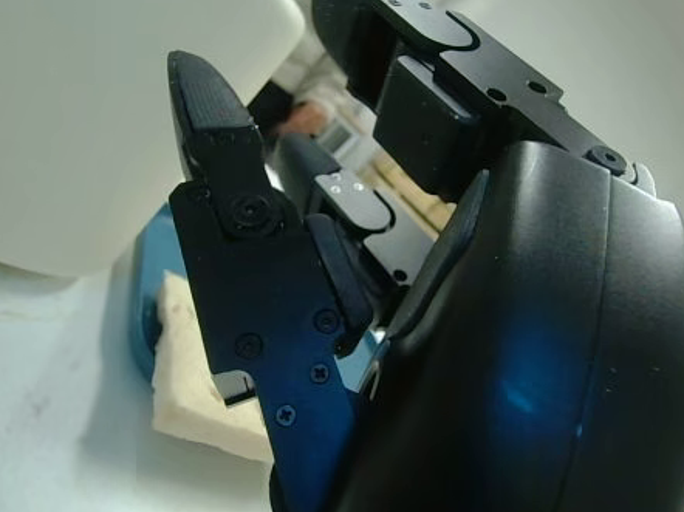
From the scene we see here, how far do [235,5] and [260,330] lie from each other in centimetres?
14.8

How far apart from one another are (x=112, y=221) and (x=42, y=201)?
1.13 inches

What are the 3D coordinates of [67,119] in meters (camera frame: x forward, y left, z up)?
(0.174, 0.100, 0.050)

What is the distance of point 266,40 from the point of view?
189 millimetres

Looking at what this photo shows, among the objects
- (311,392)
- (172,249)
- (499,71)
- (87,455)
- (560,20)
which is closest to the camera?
(311,392)

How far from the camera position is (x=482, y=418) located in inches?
1.95

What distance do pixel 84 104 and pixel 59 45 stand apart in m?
0.021

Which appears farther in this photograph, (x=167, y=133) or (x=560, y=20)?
(x=560, y=20)

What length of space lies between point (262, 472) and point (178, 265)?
0.136m

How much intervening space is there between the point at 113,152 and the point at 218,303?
5.60 inches

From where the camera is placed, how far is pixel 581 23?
3.228m

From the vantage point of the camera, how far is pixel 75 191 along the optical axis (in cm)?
19.1

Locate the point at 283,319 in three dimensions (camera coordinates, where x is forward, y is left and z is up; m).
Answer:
(0.076, 0.009, -0.010)

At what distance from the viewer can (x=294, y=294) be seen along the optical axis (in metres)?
0.077

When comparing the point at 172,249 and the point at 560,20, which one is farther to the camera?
the point at 560,20

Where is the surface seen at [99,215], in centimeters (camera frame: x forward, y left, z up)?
(20.4, 10.4, 1.7)

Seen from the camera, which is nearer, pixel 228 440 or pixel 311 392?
pixel 311 392

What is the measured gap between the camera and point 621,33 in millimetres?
3172

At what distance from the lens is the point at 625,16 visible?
3140mm

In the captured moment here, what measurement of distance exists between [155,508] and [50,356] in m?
0.072

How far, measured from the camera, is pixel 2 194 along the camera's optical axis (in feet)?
0.585

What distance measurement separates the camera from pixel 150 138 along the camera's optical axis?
19.4 cm

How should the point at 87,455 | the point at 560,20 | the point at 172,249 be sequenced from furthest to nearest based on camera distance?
the point at 560,20 → the point at 172,249 → the point at 87,455
